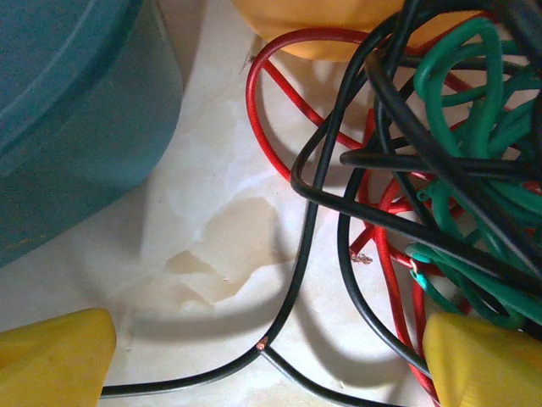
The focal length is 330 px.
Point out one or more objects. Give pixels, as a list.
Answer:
- black cable [292,297]

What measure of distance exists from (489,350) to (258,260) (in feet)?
0.21

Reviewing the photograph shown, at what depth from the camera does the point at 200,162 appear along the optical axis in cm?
11.5

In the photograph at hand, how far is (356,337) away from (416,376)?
21 millimetres

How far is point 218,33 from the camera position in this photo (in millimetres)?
124

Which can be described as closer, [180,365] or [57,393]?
[57,393]

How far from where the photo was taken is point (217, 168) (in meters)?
0.11

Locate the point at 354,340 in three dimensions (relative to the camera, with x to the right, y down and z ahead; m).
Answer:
(0.028, 0.041, 0.103)

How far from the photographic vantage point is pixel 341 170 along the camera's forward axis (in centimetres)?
11.2

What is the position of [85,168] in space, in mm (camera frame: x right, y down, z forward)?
(-40, -8, 74)

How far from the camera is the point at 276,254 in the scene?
0.11 metres

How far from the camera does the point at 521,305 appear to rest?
0.06m

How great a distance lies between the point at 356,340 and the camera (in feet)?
0.34

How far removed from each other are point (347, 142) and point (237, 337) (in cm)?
7.3

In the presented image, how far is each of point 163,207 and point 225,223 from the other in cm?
2.2

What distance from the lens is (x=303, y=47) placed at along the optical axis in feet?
0.38

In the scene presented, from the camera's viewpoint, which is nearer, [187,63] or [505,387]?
[505,387]

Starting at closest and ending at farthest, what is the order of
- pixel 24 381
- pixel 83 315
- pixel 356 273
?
1. pixel 24 381
2. pixel 83 315
3. pixel 356 273
